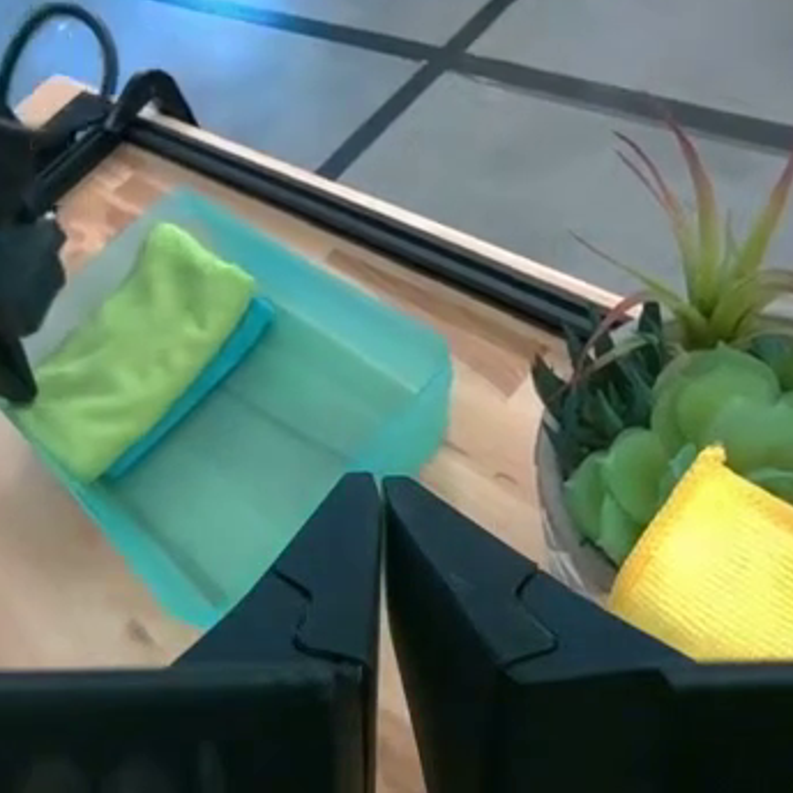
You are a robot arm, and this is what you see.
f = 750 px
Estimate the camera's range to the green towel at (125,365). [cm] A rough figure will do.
About 46 cm

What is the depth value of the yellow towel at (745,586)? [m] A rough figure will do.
About 0.19 m

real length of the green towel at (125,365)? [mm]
About 156 mm

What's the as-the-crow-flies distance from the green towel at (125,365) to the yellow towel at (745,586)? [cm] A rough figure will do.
About 36 cm

